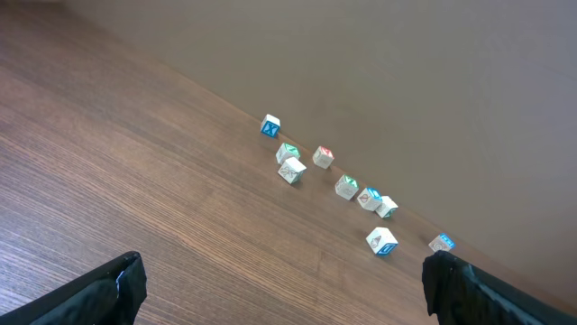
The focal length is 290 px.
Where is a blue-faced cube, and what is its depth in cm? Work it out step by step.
Position in the image: (381, 240)
Edges: (372, 232), (391, 251)
Apparent size = √((391 − 372)² + (251 − 232)²) = 27 px
Physical size ≈ 4.1 cm
Depth = focal length × physical size ÷ apparent size = 290 × 4.1 ÷ 27 = 44.0 cm
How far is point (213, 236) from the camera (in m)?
0.32
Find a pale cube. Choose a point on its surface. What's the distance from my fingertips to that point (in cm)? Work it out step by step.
Where the fingertips would meet: at (286, 266), depth ≈ 9.5 cm
Pale cube: at (291, 171), depth ≈ 47.6 cm
Ahead = object depth − fingertip depth = 47.6 − 9.5 = 38.1 cm
Right of the fingertips ≈ 0.5 cm
Down from the fingertips ≈ -2.1 cm
Total distance = √(ahead² + right² + down²) = √(38.1² + 0.5² + (-2.1)²) = 38.2 cm
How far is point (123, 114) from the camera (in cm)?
40.2
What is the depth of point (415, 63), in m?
0.54
